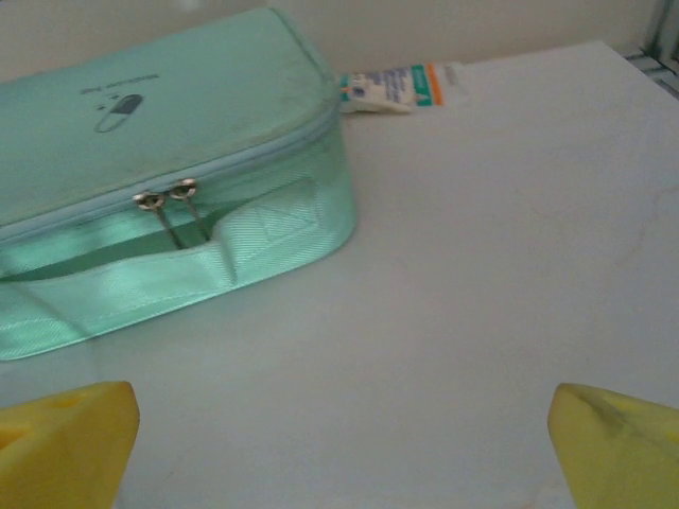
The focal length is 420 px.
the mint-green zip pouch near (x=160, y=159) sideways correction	8.5 centimetres to the left
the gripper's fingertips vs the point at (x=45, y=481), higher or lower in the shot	higher
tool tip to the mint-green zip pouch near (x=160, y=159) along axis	12.2 centimetres
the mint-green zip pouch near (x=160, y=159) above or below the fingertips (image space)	above
